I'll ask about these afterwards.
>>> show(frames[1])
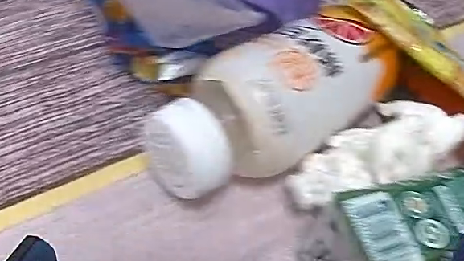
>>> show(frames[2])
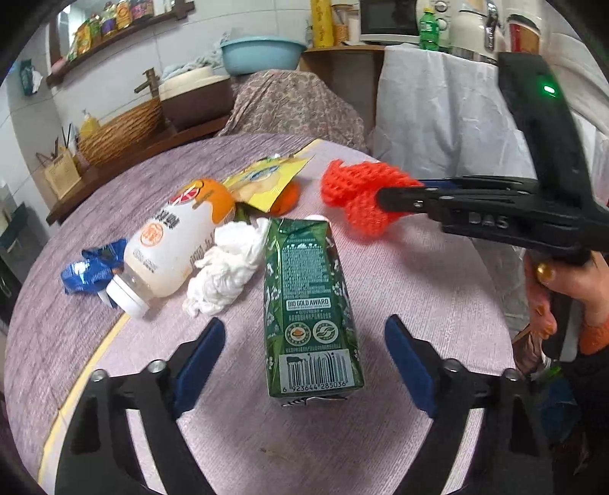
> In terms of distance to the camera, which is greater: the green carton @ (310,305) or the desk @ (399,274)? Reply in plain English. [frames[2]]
Farther: the desk
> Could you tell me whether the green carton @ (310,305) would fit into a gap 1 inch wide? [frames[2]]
No
